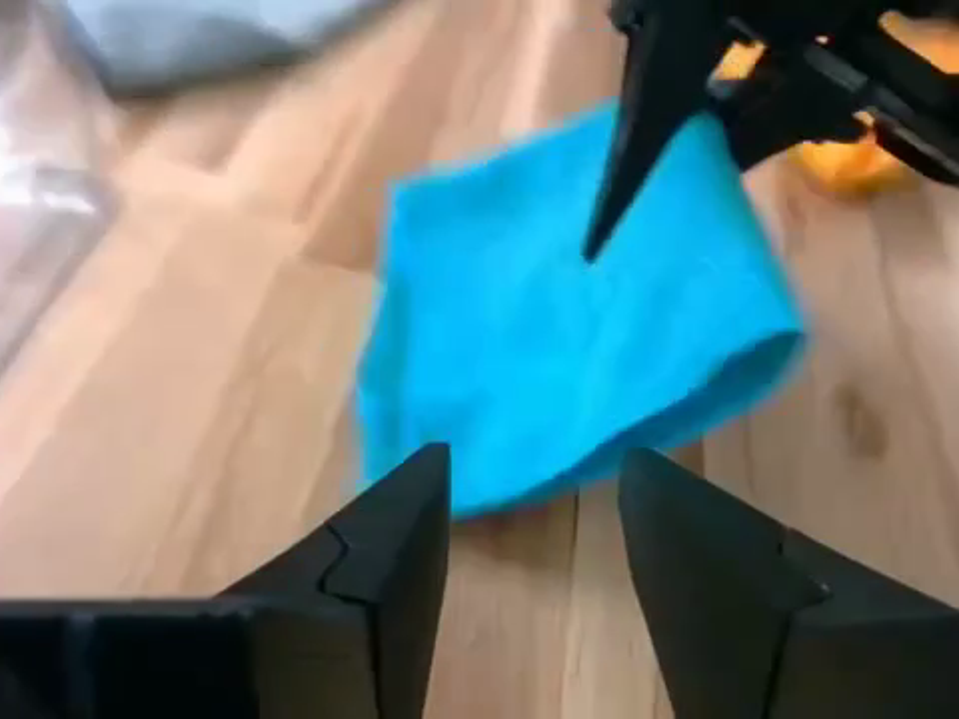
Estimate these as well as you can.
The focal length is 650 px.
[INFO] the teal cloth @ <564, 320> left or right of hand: right
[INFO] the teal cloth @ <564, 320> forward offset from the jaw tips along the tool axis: 137 mm
